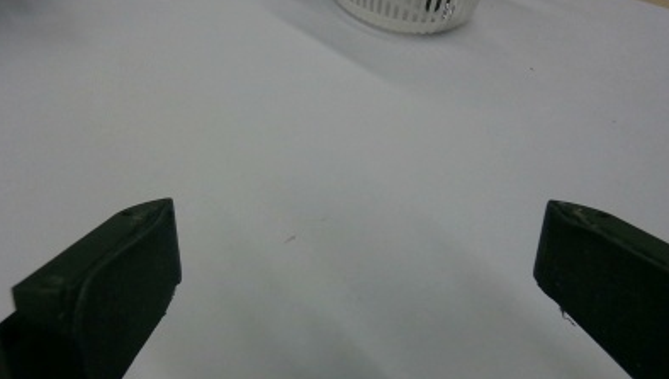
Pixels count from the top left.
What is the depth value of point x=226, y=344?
14.5 centimetres.
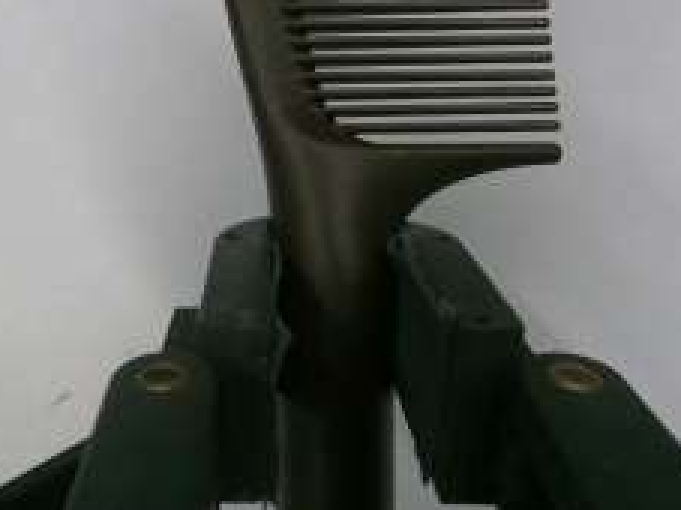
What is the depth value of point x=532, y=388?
6.3 centimetres.
